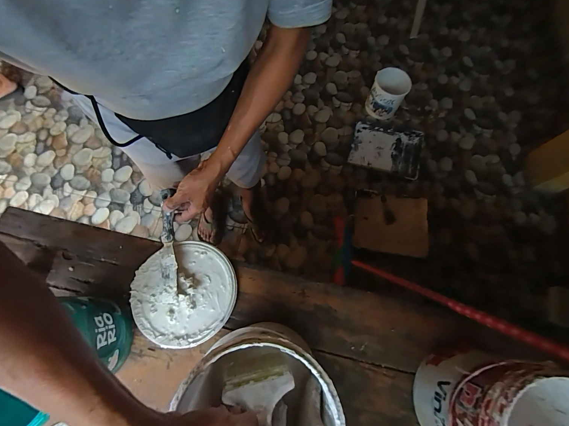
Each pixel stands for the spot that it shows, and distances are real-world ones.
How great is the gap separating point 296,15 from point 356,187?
1147 millimetres

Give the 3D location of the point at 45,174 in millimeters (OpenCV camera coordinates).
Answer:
(-1209, -198, 1383)

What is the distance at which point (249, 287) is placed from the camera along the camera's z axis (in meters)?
0.508

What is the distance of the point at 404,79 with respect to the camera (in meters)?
1.383

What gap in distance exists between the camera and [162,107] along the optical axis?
1.252 feet

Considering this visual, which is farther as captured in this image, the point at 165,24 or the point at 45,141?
the point at 45,141

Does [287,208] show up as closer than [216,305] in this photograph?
No

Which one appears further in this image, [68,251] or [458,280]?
[458,280]

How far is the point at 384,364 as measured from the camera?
46.8cm

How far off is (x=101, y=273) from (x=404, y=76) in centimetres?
155.6

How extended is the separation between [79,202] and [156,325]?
3.908ft

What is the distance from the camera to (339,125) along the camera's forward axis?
147.3cm

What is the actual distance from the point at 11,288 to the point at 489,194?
1.825 m

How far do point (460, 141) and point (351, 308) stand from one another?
57.31 inches

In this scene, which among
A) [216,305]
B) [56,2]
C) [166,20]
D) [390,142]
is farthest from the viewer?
[390,142]

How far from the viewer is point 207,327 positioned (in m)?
0.475

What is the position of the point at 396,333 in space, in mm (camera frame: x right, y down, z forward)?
(205, 219, 484)

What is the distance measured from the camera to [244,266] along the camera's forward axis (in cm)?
51.9

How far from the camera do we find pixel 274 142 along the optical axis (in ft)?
4.771

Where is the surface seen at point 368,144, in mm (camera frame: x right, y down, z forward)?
(463, -376, 1431)

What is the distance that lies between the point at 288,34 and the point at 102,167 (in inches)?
55.59

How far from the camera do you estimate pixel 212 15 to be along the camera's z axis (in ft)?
0.847

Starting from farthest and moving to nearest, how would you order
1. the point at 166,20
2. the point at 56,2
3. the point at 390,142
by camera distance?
the point at 390,142
the point at 166,20
the point at 56,2
